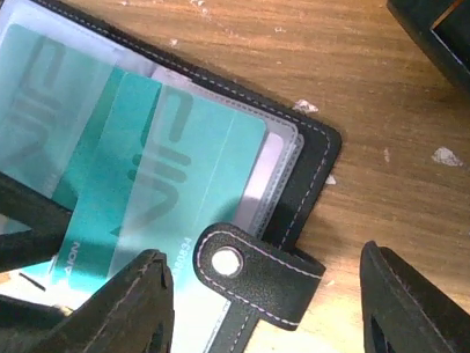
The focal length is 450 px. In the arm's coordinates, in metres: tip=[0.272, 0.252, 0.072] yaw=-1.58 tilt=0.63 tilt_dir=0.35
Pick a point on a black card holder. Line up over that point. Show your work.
Black card holder: at (274, 263)
Where the gripper would land: (312, 238)
Offset right in the image: about -0.009 m
Offset up in the image: about -0.006 m
Image right, in the arm's axes = (cos(yaw), sin(yaw)) = (cos(-1.58), sin(-1.58)) = (-0.009, -1.000)
Image up, in the arm's axes = (-sin(yaw), cos(yaw)) = (1.000, -0.009)
Move = offset right * image right + offset up * image up = -0.009 * (-0.009, -1.000) + (-0.006) * (1.000, -0.009) = (-0.006, 0.009) m
New position = tip + move = (0.272, 0.252) + (-0.006, 0.009) = (0.266, 0.261) m
Distance to move = sqrt((-0.006)^2 + 0.009^2) = 0.011 m
Lined up before the move (within 0.02 m)? 0.011 < 0.02, so yes
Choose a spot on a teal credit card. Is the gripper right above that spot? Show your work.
Teal credit card: at (176, 152)
Where the gripper would land: (312, 238)
Offset right in the image: about -0.045 m
Offset up in the image: about 0.030 m
Image right, in the arm's axes = (cos(yaw), sin(yaw)) = (cos(-1.58), sin(-1.58)) = (-0.009, -1.000)
Image up, in the arm's axes = (-sin(yaw), cos(yaw)) = (1.000, -0.009)
Move = offset right * image right + offset up * image up = -0.045 * (-0.009, -1.000) + 0.030 * (1.000, -0.009) = (0.030, 0.045) m
New position = tip + move = (0.272, 0.252) + (0.030, 0.045) = (0.302, 0.297) m
Distance to move = sqrt(0.030^2 + 0.045^2) = 0.054 m
Lined up (within 0.02 m)? 0.054 >= 0.02, so no
